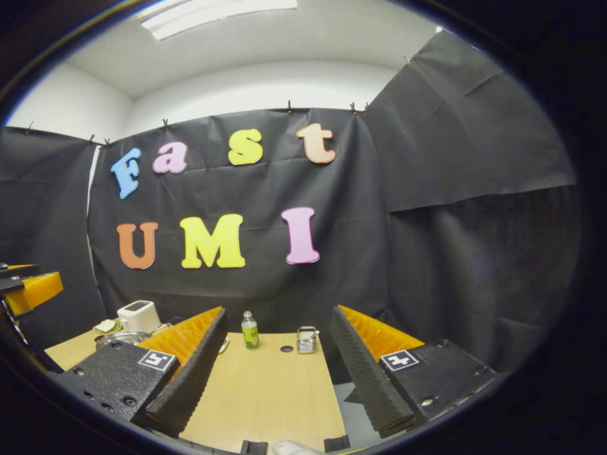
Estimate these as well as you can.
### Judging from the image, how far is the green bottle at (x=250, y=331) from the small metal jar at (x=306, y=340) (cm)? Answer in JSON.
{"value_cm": 21.9}

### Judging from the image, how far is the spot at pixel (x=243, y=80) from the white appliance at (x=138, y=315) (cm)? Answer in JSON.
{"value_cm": 187.0}

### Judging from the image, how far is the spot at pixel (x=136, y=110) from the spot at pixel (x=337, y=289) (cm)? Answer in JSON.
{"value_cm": 221.9}

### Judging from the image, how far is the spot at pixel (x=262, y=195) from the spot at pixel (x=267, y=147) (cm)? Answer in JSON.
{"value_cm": 33.1}

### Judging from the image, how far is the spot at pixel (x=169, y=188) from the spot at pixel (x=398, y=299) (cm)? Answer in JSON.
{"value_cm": 141.8}

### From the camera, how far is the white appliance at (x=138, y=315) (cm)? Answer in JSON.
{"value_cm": 59.9}

